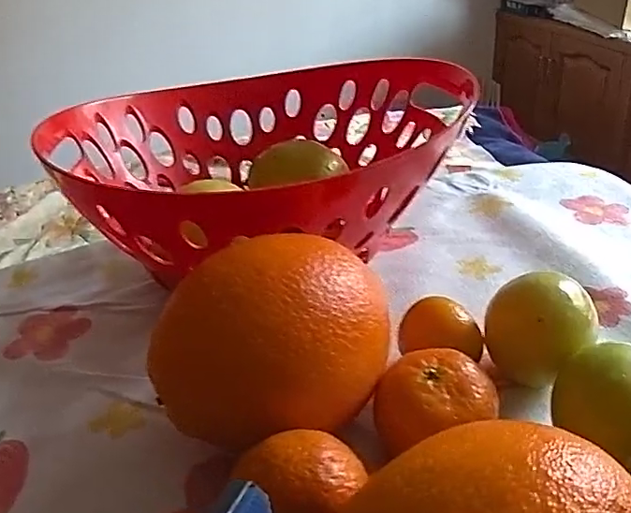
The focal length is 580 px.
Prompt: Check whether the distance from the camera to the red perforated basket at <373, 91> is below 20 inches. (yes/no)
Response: Yes

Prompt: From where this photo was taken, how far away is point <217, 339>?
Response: 7.1 inches

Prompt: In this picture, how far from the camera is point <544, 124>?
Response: 76.2 inches

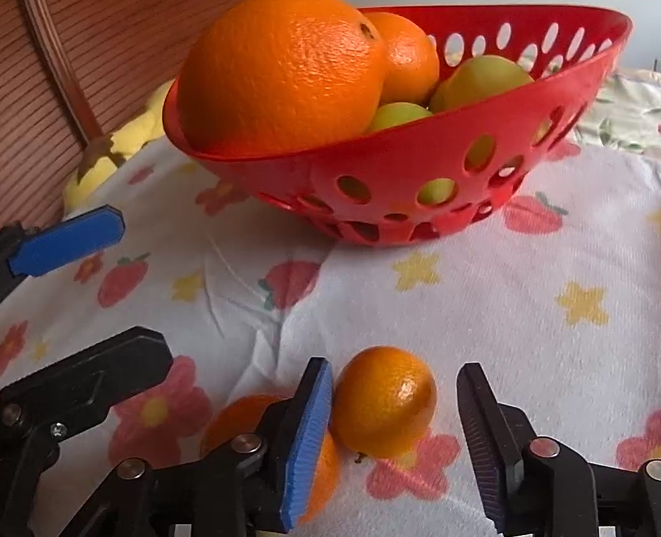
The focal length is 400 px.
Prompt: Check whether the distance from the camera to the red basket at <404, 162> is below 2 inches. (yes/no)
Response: No

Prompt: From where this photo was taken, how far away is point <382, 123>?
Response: 6.0 inches

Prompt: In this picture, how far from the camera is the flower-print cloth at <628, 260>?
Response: 5.8 inches

